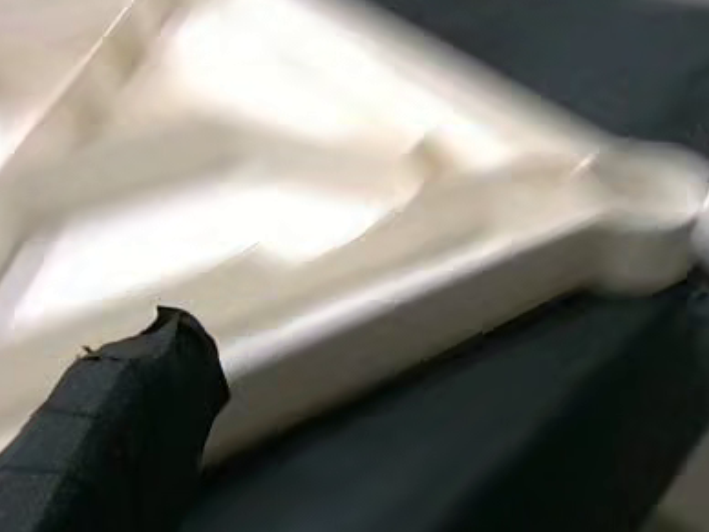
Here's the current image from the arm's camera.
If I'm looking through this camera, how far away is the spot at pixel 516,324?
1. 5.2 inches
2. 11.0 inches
2
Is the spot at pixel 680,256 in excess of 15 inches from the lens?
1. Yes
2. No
2
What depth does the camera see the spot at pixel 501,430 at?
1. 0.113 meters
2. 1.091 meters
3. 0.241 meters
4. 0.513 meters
3
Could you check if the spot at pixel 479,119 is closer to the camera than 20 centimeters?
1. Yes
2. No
2
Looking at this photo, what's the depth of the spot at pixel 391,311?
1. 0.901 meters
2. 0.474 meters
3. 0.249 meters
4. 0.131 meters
3
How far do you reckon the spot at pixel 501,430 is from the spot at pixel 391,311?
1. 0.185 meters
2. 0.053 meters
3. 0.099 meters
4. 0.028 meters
2
